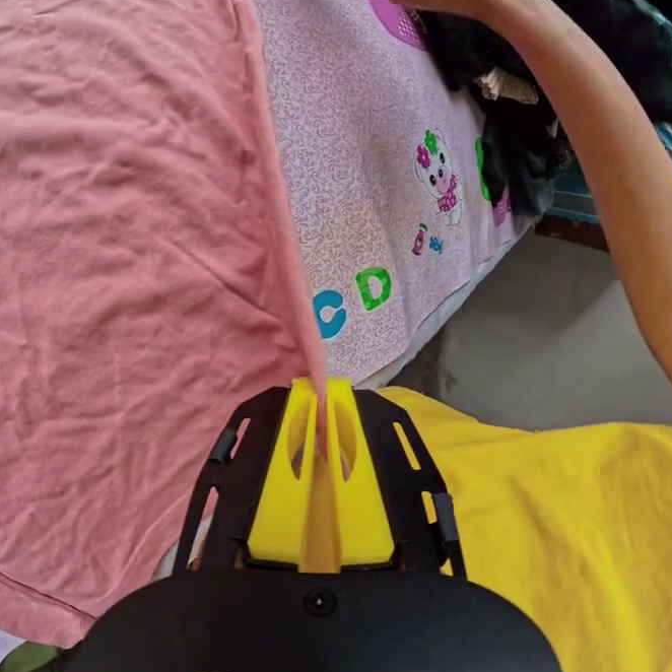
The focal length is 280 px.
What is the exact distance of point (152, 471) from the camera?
0.147 m

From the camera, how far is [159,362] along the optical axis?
14.1 centimetres

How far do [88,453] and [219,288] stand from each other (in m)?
0.129

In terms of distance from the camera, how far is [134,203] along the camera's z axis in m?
0.118

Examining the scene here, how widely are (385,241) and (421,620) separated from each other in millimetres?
286

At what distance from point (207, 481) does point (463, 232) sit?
0.490 meters

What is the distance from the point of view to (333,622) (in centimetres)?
3.5

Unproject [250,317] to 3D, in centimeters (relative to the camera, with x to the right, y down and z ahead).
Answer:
(-5.8, -1.4, 18.8)

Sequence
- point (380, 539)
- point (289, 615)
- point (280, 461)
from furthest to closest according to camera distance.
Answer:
point (280, 461) → point (380, 539) → point (289, 615)

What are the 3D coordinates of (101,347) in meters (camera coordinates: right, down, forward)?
(-0.121, 0.001, 0.117)

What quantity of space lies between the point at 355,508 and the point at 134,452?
5.92 inches

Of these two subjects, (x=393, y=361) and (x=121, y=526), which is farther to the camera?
(x=393, y=361)

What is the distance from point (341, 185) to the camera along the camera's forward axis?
228 mm

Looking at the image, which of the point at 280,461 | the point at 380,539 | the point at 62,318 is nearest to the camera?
the point at 380,539

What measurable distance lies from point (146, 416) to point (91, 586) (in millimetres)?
151

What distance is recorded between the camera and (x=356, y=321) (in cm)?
27.7

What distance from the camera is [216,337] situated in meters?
0.169

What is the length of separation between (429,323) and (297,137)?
0.985ft

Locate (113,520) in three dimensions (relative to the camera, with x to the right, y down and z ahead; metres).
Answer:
(-0.150, 0.118, 0.126)

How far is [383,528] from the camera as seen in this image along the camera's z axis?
2.38 inches

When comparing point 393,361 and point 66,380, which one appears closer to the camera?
point 66,380

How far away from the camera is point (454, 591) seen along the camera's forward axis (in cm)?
4.0

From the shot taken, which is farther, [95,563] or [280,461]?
[95,563]
